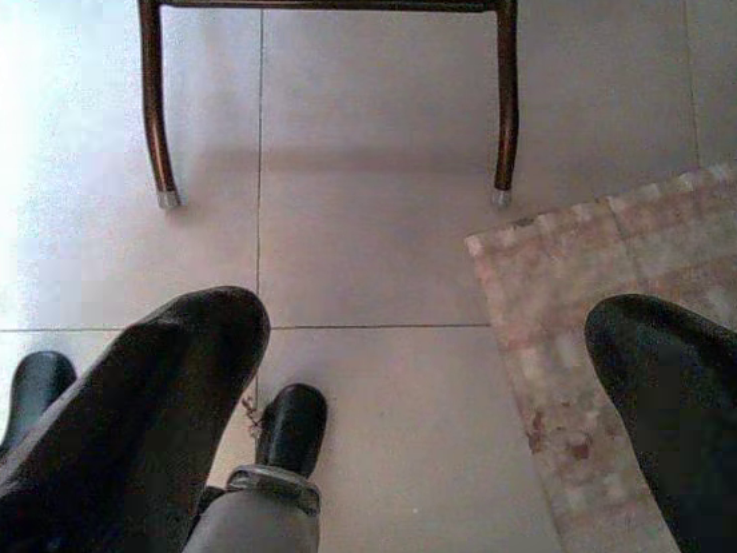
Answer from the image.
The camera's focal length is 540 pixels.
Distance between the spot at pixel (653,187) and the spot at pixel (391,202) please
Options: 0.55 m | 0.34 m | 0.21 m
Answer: 0.34 m
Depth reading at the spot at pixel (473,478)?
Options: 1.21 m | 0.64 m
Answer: 0.64 m
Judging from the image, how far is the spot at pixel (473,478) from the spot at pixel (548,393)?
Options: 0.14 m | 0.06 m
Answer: 0.14 m
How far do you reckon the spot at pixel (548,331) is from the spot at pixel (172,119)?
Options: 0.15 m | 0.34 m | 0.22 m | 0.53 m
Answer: 0.53 m
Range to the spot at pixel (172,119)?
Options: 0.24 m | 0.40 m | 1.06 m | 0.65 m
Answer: 0.65 m
